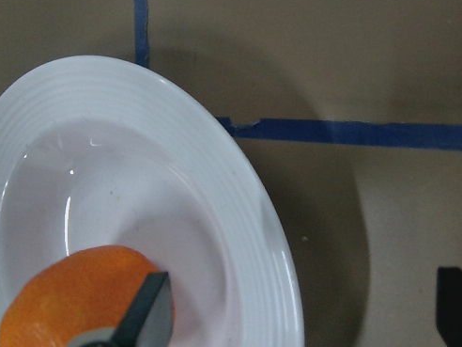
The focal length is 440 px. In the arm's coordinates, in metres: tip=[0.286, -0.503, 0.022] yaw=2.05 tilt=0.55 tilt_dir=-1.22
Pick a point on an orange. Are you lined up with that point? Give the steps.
Orange: at (84, 292)
Where the gripper would land: (300, 278)
Gap right in the image ≈ -0.082 m
Gap up in the image ≈ -0.009 m
Image right, in the arm's axes = (cos(yaw), sin(yaw)) = (cos(2.05), sin(2.05)) = (-0.461, 0.887)
Image up, in the arm's axes = (-sin(yaw), cos(yaw)) = (-0.887, -0.461)
Move = gap right * image right + gap up * image up = -0.082 * (-0.461, 0.887) + (-0.009) * (-0.887, -0.461) = (0.046, -0.069) m
Target = tip + move = (0.286, -0.503) + (0.046, -0.069) = (0.332, -0.572) m
Distance to move = sqrt(0.046^2 + (-0.069)^2) = 0.083 m
Lined up (within 0.02 m)? 0.083 >= 0.02, so no
